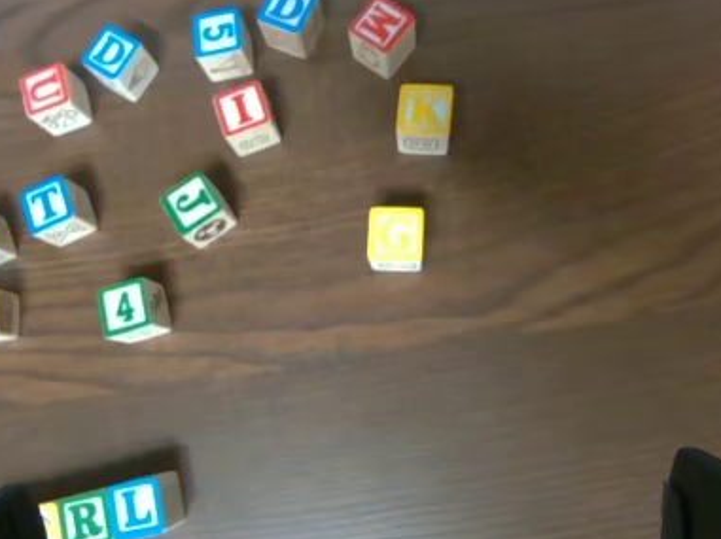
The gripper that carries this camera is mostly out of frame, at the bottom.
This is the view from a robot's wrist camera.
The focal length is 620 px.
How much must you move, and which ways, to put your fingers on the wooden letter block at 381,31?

Right by 2.5cm / up by 6.4cm / forward by 32.1cm.

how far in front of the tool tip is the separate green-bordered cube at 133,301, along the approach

24.7cm.

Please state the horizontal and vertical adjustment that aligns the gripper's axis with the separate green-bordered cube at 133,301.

Left by 11.7cm / down by 7.8cm.

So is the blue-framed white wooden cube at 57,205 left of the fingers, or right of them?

Left.

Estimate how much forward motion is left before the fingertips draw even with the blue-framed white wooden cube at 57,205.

28.6cm.

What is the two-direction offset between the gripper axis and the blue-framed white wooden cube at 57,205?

Left by 16.9cm / down by 3.2cm.

